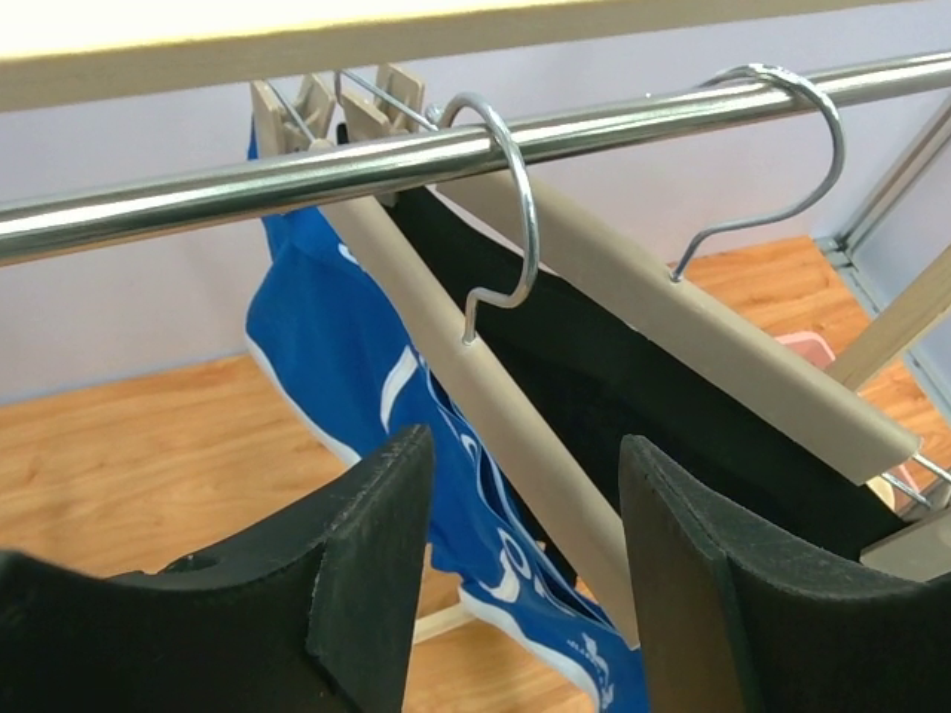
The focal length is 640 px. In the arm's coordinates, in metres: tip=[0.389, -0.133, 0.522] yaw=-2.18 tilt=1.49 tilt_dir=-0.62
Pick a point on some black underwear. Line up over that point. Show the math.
Black underwear: pixel (624, 372)
Going straight down, the gripper lands at: (446, 710)
Error right in the image ≈ 0.043 m
Error up in the image ≈ 0.058 m
Image right, in the arm's axes = (cos(yaw), sin(yaw)) = (cos(-2.18), sin(-2.18)) = (-0.572, -0.820)
Image up, in the arm's axes = (-sin(yaw), cos(yaw)) = (0.820, -0.572)
Move = error right × image right + error up × image up = 0.043 × (-0.572, -0.820) + 0.058 × (0.820, -0.572) = (0.023, -0.068) m
New position = tip + move = (0.389, -0.133) + (0.023, -0.068) = (0.412, -0.201) m
Length of the move = √(0.023² + (-0.068)²) = 0.072 m
Lined up before the move (within 0.02 m)? 0.072 ≥ 0.02, so no
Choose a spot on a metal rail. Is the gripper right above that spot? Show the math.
Metal rail: pixel (179, 186)
Going straight down, the gripper lands at: (446, 710)
Error right in the image ≈ -0.065 m
Error up in the image ≈ 0.014 m
Image right, in the arm's axes = (cos(yaw), sin(yaw)) = (cos(-2.18), sin(-2.18)) = (-0.572, -0.820)
Image up, in the arm's axes = (-sin(yaw), cos(yaw)) = (0.820, -0.572)
Move = error right × image right + error up × image up = -0.065 × (-0.572, -0.820) + 0.014 × (0.820, -0.572) = (0.049, 0.045) m
New position = tip + move = (0.389, -0.133) + (0.049, 0.045) = (0.438, -0.088) m
Length of the move = √(0.049² + 0.045²) = 0.067 m
Lined up (within 0.02 m)? 0.067 ≥ 0.02, so no
